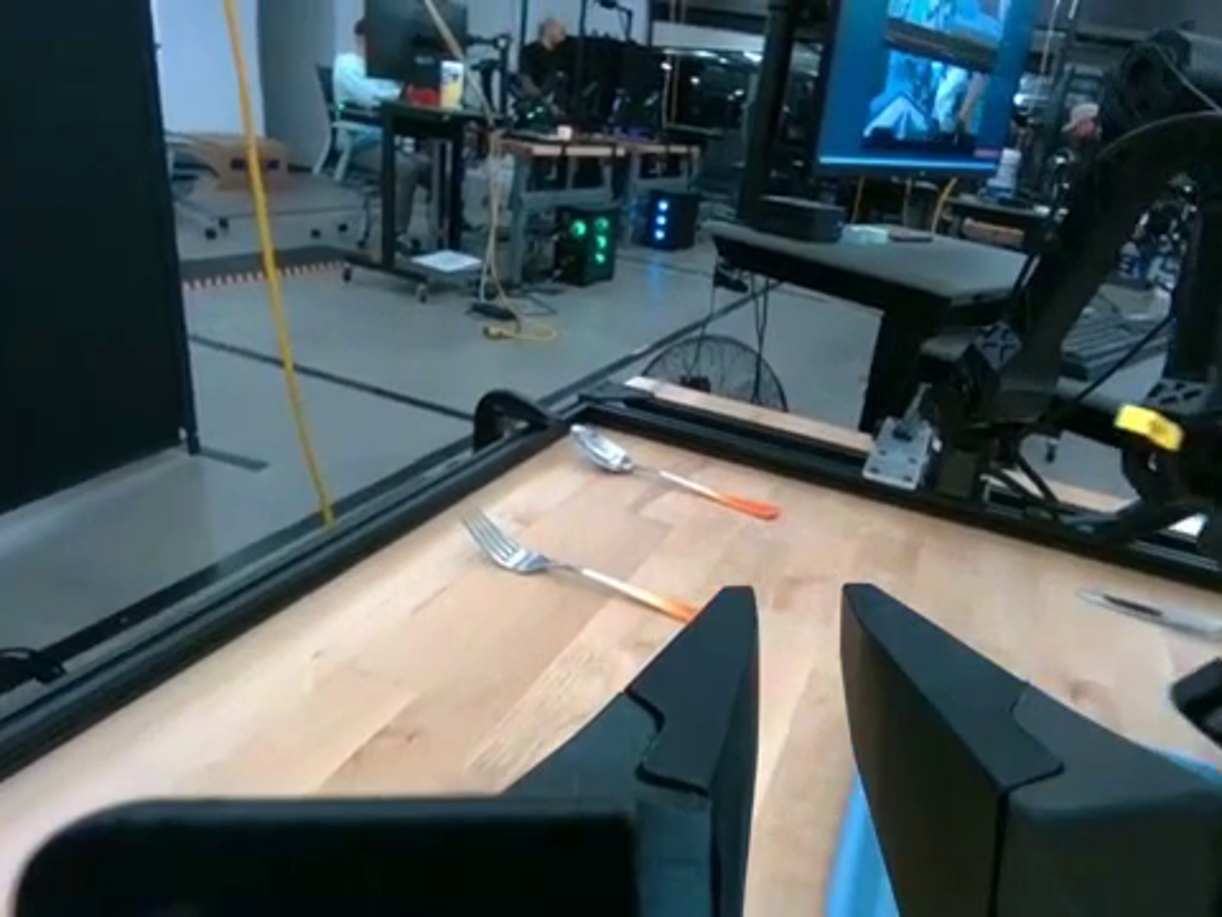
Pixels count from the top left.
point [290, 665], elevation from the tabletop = 0 cm
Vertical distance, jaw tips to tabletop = 26 cm
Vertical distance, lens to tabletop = 32 cm
